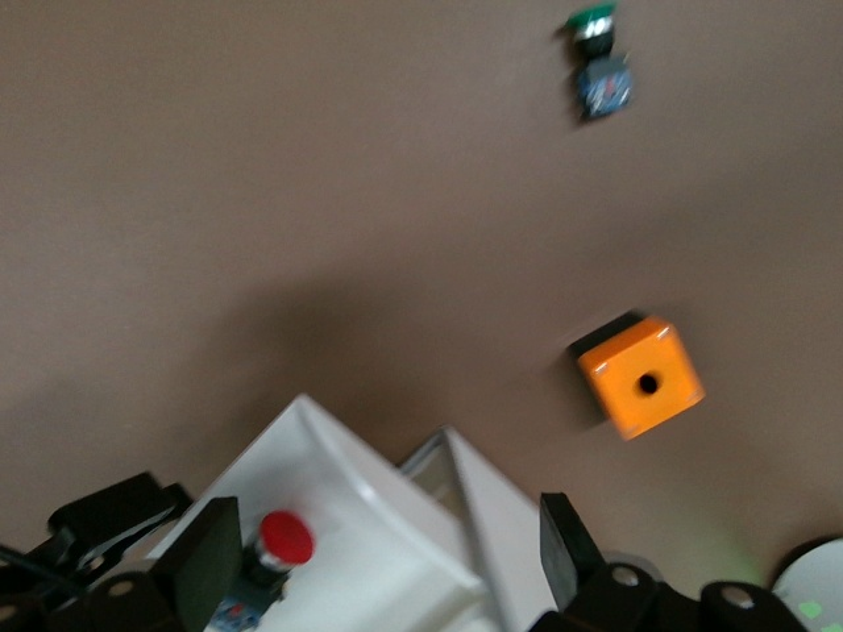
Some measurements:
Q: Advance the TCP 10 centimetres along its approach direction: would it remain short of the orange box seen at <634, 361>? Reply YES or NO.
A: YES
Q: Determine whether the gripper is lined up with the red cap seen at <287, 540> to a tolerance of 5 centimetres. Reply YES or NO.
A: NO
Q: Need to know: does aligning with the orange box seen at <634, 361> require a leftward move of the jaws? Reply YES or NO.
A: NO
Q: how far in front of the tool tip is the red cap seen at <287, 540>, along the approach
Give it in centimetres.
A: Approx. 13.7 centimetres.
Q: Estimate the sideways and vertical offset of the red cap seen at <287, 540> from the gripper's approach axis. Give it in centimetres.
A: Left: 7.2 centimetres, then down: 9.3 centimetres.
